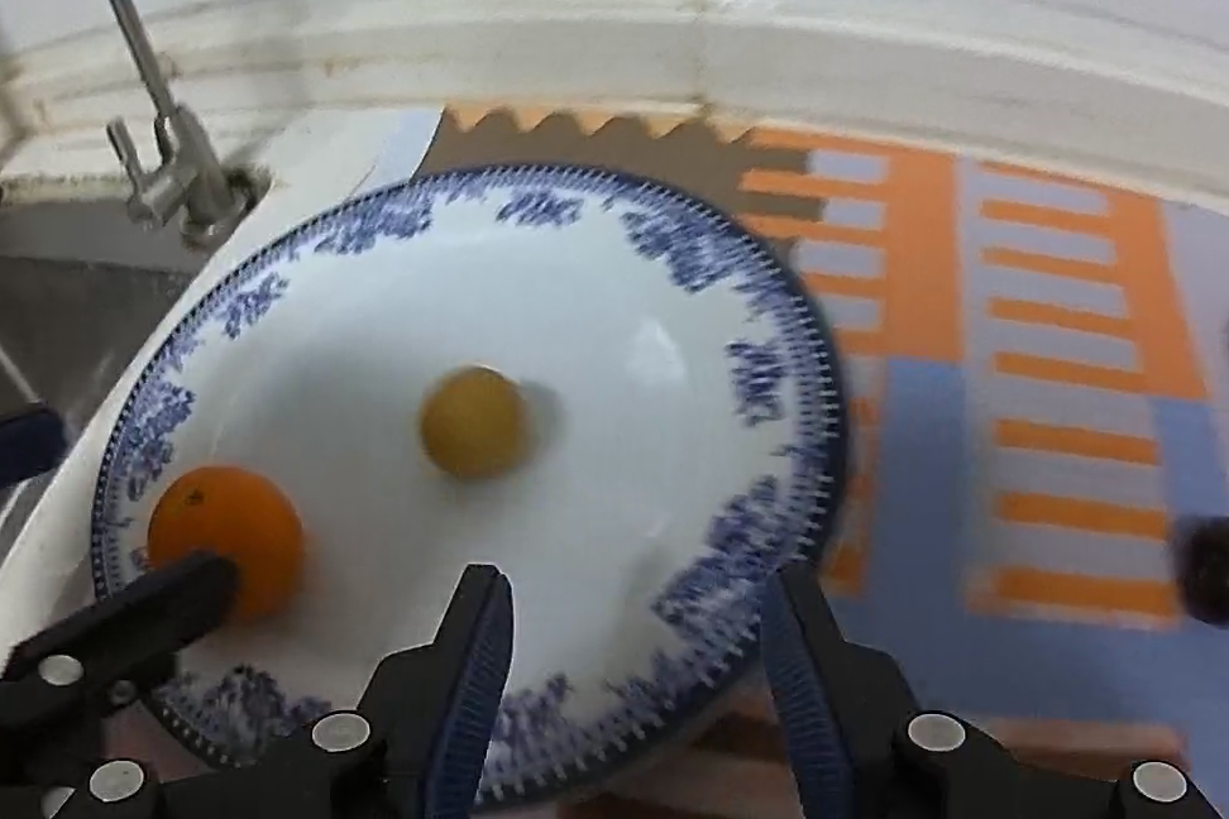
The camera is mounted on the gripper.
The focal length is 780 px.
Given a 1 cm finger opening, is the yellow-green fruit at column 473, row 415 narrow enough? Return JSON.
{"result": false}

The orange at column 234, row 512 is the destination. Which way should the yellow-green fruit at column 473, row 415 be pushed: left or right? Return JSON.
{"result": "left"}

